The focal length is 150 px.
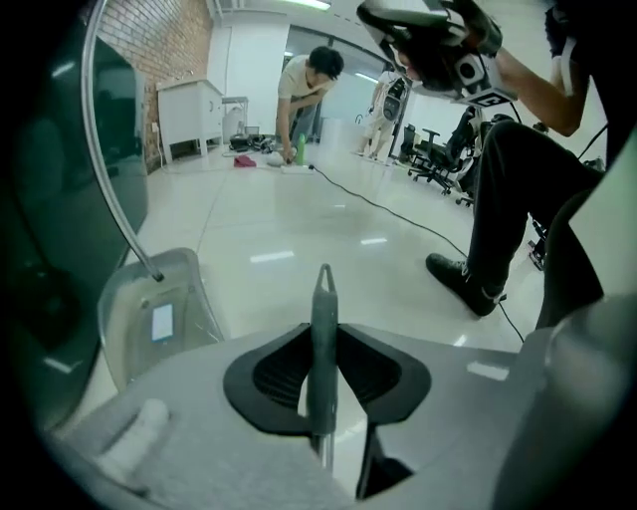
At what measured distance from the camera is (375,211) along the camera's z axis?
2.133 feet

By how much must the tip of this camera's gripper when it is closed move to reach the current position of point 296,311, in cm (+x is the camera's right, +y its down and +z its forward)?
(-5.6, 6.3, 16.4)

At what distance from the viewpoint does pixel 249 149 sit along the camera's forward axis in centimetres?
142.8

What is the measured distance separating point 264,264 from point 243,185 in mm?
533

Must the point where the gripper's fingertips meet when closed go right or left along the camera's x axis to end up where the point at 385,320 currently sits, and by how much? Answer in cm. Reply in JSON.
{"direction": "right", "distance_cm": 12.5}

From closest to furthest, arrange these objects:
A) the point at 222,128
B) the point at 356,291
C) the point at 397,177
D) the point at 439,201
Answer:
the point at 356,291 → the point at 439,201 → the point at 397,177 → the point at 222,128

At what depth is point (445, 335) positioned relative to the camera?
26.0cm

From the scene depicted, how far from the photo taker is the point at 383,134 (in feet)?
7.919

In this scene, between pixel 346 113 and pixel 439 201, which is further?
pixel 346 113

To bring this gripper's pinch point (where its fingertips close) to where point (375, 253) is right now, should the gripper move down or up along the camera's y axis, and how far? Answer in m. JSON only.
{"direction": "up", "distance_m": 0.045}

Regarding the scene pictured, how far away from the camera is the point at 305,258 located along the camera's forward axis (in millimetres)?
377

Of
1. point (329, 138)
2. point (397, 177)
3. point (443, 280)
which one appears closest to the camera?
point (443, 280)

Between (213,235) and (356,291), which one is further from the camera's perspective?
(213,235)

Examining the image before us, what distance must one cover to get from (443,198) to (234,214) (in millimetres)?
1820

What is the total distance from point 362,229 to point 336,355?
0.469 metres

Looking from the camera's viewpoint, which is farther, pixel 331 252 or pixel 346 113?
pixel 346 113

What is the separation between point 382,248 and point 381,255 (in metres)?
0.037

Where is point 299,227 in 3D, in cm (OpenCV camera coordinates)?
(-7.0, -7.3, 46.9)

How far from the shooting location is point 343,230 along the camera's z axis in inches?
19.44

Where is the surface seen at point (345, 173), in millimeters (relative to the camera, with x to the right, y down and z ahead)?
(192, -601, 1098)

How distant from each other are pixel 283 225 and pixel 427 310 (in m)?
0.466

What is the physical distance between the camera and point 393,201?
80.3 cm

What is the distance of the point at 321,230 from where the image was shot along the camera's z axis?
18.72 inches

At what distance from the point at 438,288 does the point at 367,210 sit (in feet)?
1.377

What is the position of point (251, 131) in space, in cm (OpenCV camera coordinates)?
(-127.3, -216.0, 217.9)

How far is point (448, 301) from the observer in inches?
13.04

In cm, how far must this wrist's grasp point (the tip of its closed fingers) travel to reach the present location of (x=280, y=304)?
19.7
